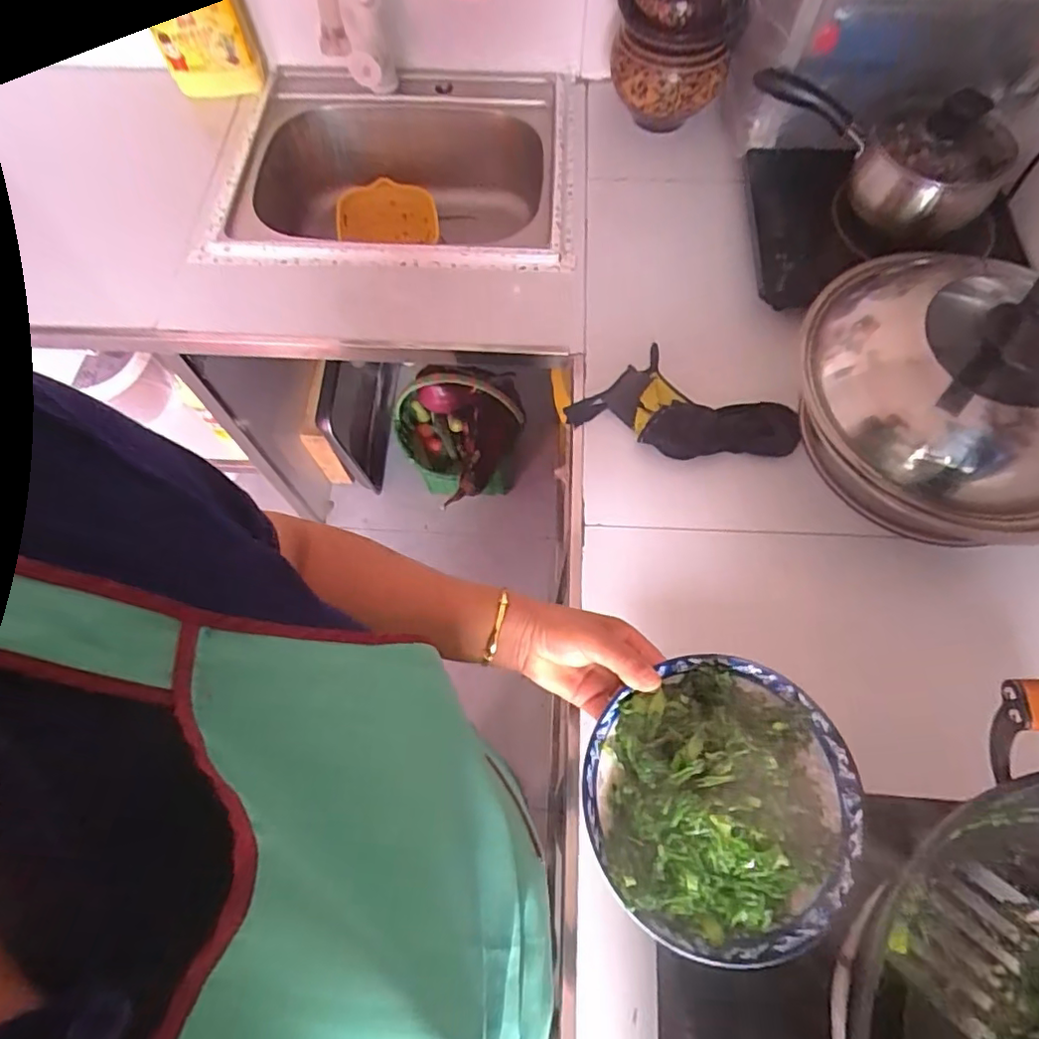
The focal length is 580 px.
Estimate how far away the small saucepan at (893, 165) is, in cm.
76.8
